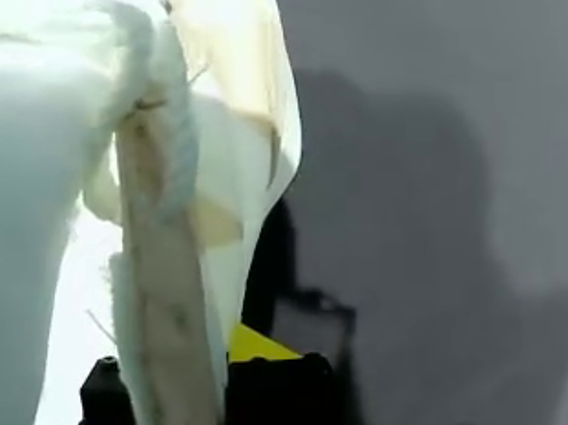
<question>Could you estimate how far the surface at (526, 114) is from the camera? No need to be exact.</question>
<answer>8 in from the camera.</answer>
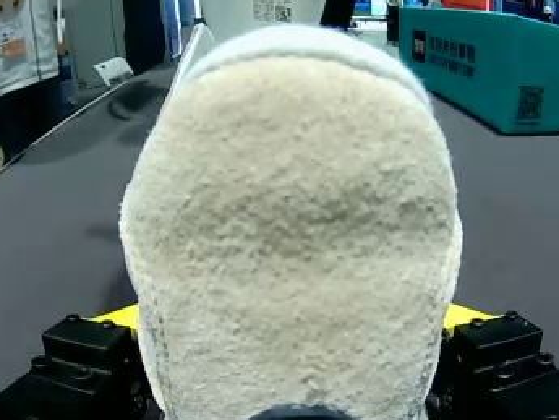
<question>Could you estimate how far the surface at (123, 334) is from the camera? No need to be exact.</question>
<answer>3 in from the camera.</answer>
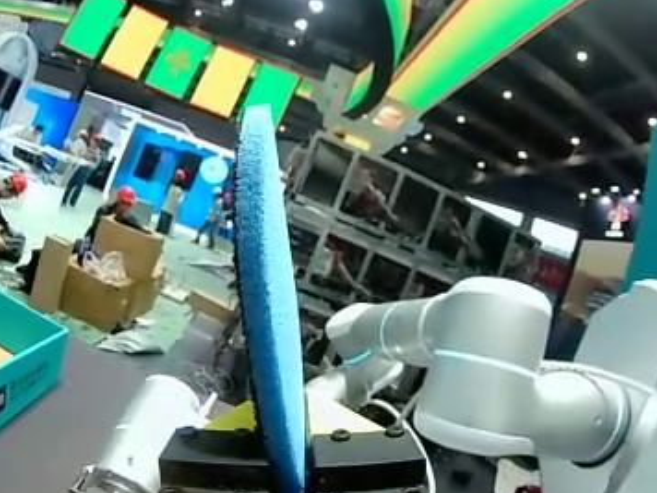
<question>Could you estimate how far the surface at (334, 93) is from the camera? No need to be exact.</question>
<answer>284 in from the camera.</answer>
